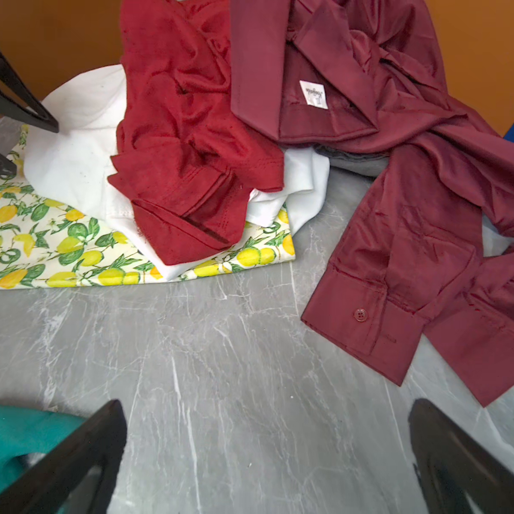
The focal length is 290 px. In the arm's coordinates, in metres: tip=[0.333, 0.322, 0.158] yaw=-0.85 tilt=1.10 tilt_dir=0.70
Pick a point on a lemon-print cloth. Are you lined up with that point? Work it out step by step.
Lemon-print cloth: at (21, 240)
Going straight down, the gripper lands at: (259, 446)
Gap right in the image ≈ -0.246 m
Gap up in the image ≈ 0.170 m
Image right, in the arm's axes = (cos(yaw), sin(yaw)) = (cos(-0.85), sin(-0.85)) = (0.660, -0.751)
Image up, in the arm's axes = (-sin(yaw), cos(yaw)) = (0.751, 0.660)
Move = gap right × image right + gap up × image up = -0.246 × (0.660, -0.751) + 0.170 × (0.751, 0.660) = (-0.035, 0.297) m
Target = tip + move = (0.333, 0.322) + (-0.035, 0.297) = (0.298, 0.619) m
Distance to move = √((-0.035)² + 0.297²) = 0.299 m
Lined up (within 0.02 m)? 0.299 ≥ 0.02, so no
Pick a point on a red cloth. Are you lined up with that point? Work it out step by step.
Red cloth: at (503, 311)
Going straight down, the gripper lands at: (259, 446)
Gap right in the image ≈ 0.225 m
Gap up in the image ≈ 0.095 m
Image right, in the arm's axes = (cos(yaw), sin(yaw)) = (cos(-0.85), sin(-0.85)) = (0.660, -0.751)
Image up, in the arm's axes = (-sin(yaw), cos(yaw)) = (0.751, 0.660)
Move = gap right × image right + gap up × image up = 0.225 × (0.660, -0.751) + 0.095 × (0.751, 0.660) = (0.220, -0.106) m
Target = tip + move = (0.333, 0.322) + (0.220, -0.106) = (0.553, 0.216) m
Distance to move = √(0.220² + (-0.106)²) = 0.244 m
Lined up (within 0.02 m)? 0.244 ≥ 0.02, so no
